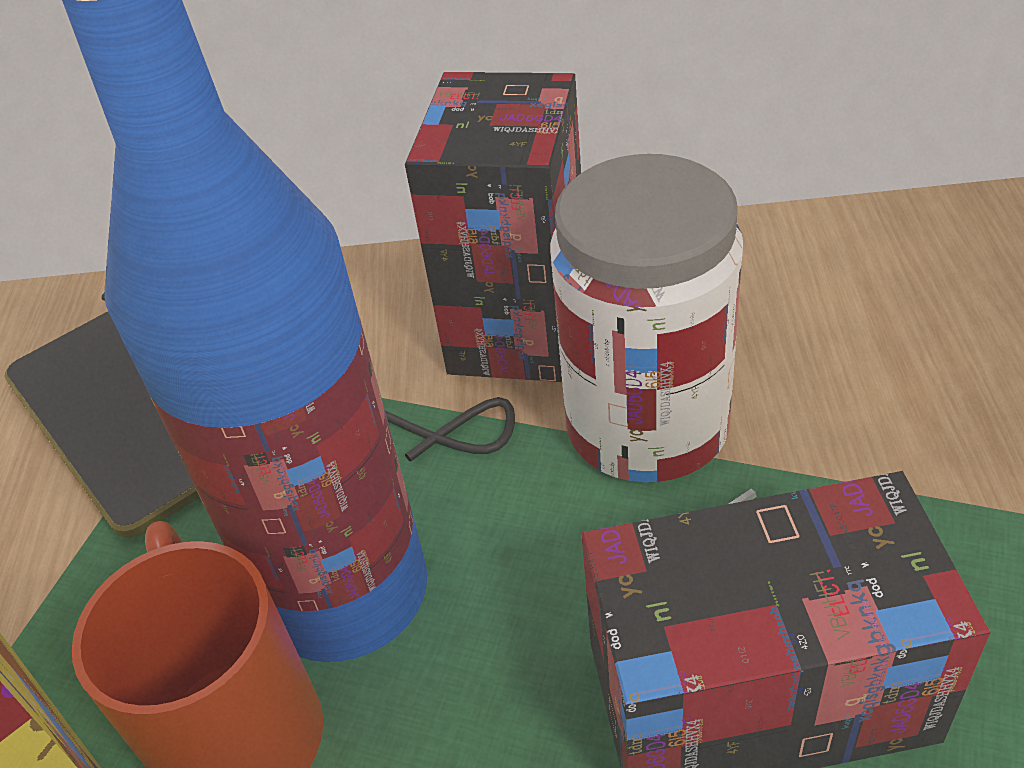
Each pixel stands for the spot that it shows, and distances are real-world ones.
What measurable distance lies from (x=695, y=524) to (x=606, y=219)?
0.411 feet

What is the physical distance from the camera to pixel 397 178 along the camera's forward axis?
1.871 metres

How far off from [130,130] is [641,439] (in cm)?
26.0

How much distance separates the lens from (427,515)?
50.4cm

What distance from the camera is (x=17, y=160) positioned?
203.1cm

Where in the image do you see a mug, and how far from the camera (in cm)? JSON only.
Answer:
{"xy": [186, 646], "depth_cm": 43.4}

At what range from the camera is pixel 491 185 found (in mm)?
472

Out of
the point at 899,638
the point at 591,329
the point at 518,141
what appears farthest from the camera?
the point at 518,141

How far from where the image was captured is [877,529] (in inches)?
14.92

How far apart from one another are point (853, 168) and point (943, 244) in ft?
4.067

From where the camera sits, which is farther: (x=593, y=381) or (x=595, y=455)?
(x=595, y=455)

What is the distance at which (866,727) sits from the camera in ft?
1.263

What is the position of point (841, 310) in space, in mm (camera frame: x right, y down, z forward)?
(175, -39, 573)

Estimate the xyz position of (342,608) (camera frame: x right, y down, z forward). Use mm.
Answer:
(-67, 89, 429)

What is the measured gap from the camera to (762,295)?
23.09 inches

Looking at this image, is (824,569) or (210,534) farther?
(210,534)

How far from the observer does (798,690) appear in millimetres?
356

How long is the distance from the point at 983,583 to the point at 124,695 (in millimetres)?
347
